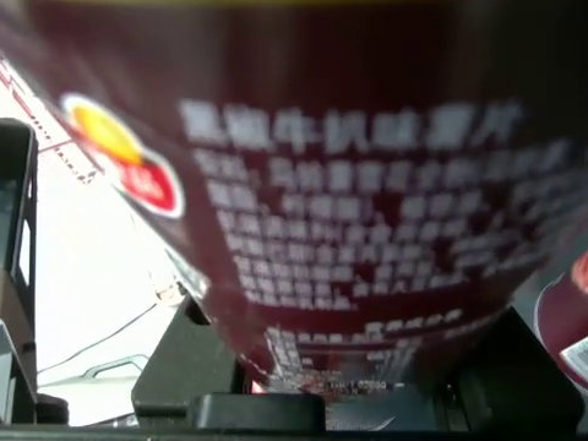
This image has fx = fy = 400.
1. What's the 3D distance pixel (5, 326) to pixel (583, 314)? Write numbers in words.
Forty-three centimetres
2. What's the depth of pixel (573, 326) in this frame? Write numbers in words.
Seventeen centimetres
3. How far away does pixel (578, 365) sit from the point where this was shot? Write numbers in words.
Seventeen centimetres
